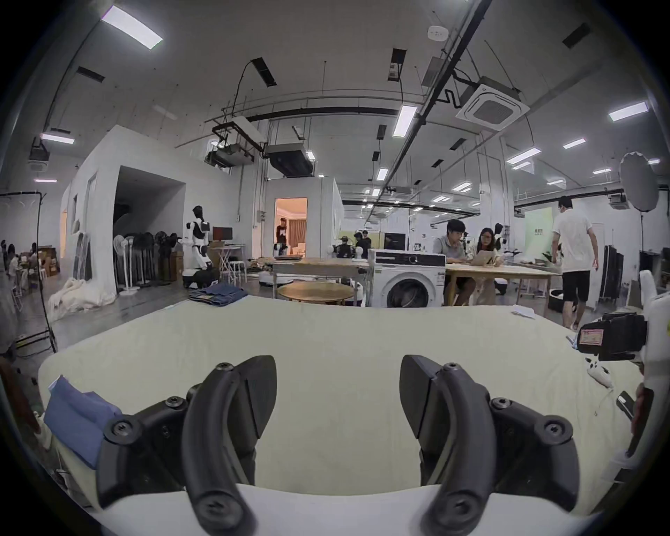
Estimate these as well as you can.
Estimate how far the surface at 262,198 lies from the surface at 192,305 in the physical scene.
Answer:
My estimate is 612 cm.
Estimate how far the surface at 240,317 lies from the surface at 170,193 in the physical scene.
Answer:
My estimate is 525 cm.
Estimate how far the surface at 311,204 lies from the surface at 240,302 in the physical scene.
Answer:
My estimate is 578 cm.
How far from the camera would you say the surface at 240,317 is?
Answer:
Looks like 75 cm.
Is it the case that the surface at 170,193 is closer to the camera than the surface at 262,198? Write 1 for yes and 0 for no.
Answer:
1
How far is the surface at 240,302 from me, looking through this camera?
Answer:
The surface at 240,302 sits about 95 cm away.
